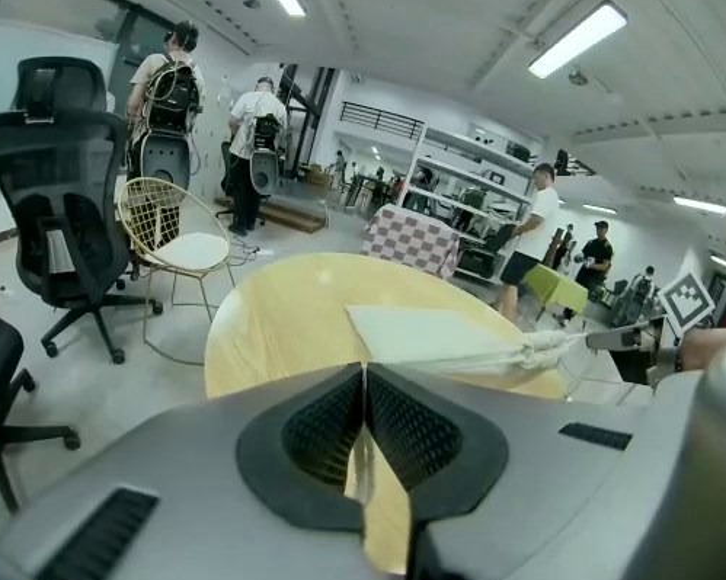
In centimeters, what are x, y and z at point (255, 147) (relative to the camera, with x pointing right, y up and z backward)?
(-117.8, 151.4, -192.1)

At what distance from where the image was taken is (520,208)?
120.41 inches

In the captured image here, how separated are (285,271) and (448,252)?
4.833ft

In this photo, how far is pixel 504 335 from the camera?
441 millimetres

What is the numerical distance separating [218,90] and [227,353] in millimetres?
3908

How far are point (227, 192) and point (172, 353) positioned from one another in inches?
90.91

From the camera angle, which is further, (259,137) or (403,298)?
(259,137)

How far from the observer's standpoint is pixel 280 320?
0.953 feet

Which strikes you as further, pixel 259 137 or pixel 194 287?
pixel 259 137

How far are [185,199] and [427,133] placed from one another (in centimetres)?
378.1

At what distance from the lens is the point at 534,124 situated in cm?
254.2

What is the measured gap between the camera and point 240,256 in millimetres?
1911

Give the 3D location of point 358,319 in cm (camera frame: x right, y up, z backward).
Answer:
(-0.7, -4.5, -34.1)

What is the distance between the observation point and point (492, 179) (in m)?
2.687

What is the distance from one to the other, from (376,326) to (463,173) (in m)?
3.099

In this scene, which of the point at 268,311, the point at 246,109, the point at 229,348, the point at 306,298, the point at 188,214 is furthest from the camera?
the point at 188,214

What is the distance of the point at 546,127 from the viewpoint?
8.091 feet

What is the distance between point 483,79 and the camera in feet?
6.383

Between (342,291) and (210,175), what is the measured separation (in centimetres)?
380.7

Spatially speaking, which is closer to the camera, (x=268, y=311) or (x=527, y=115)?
(x=268, y=311)

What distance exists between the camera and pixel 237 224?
238.1 cm

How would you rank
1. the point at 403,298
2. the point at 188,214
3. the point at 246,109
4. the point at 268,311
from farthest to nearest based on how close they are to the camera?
the point at 188,214 → the point at 246,109 → the point at 403,298 → the point at 268,311

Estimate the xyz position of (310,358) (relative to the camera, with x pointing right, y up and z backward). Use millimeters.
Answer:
(-62, -83, -258)
